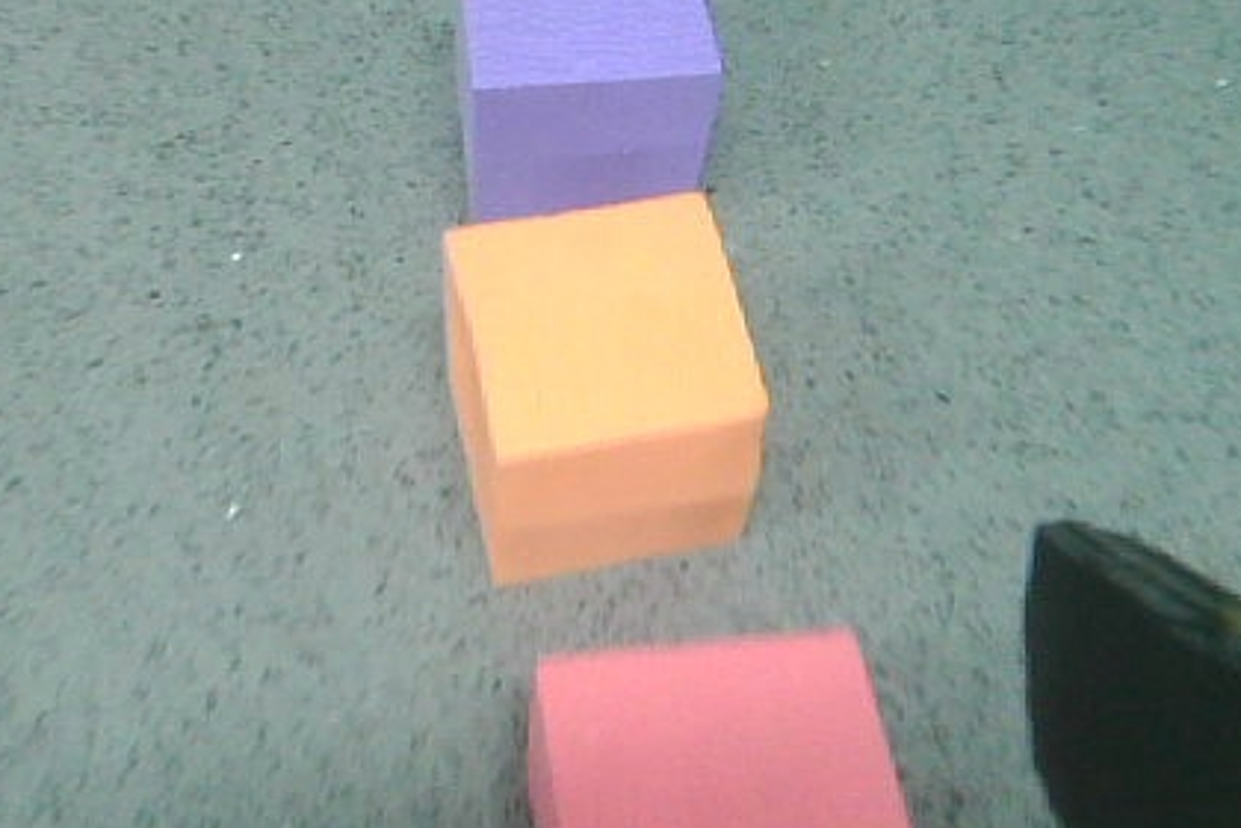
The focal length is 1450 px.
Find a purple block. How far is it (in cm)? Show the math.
Pixel: (583, 39)
Endpoints: (463, 70), (719, 56)
Size in pixels = √((719 - 463)² + (70 - 56)²) = 256 px
Real size ≈ 6.3 cm
Distance from the camera = focal length · real size / size in pixels = 1450 · 6.3 / 256 = 35.7 cm
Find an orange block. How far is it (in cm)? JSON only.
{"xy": [604, 359], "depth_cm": 30.0}
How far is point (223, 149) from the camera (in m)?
0.415
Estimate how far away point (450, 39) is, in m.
0.440
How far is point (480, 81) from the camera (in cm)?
34.9
